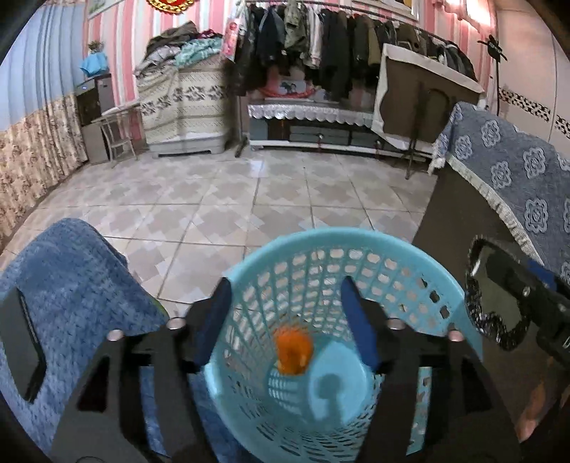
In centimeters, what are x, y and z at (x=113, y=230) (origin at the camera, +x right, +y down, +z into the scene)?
(-95.3, 2.0, 95.2)

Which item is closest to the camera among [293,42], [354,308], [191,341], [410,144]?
[191,341]

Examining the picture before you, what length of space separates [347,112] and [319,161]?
0.49 metres

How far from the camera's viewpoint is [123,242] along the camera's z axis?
2.902 feet

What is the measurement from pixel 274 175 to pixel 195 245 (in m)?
0.76

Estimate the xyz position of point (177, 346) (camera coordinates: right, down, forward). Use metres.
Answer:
(-0.037, 0.041, 0.061)

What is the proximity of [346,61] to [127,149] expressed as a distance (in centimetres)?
231.0

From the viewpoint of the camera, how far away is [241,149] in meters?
1.78

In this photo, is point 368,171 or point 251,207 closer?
point 251,207

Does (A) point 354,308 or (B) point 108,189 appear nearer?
(A) point 354,308

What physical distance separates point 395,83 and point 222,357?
1710 millimetres

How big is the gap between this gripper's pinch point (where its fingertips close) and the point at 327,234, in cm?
11.8

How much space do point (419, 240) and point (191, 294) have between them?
0.91 meters

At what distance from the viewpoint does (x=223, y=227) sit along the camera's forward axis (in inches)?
39.54

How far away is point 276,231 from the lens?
99.9cm

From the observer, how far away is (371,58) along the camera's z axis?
3.778 feet

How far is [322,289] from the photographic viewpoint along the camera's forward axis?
284mm

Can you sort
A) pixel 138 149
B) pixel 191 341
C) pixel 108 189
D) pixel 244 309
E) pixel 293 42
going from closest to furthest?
pixel 191 341 → pixel 244 309 → pixel 293 42 → pixel 108 189 → pixel 138 149

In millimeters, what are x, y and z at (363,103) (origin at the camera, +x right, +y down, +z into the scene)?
(757, -1199, 1799)

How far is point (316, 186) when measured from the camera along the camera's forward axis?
1341 millimetres

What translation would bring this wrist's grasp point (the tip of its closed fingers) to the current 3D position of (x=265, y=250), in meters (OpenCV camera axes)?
(-0.019, -0.012, 0.078)

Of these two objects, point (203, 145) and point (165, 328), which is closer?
point (165, 328)

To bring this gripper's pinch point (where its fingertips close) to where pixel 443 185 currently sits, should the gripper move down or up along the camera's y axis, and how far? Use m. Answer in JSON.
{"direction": "up", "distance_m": 0.179}

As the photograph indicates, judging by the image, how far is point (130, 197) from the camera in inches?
47.58

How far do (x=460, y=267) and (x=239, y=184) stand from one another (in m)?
1.23

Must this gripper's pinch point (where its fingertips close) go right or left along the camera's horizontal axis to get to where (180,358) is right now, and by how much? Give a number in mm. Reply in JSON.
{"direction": "left", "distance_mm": 34}

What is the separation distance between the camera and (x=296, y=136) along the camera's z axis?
1.73 metres
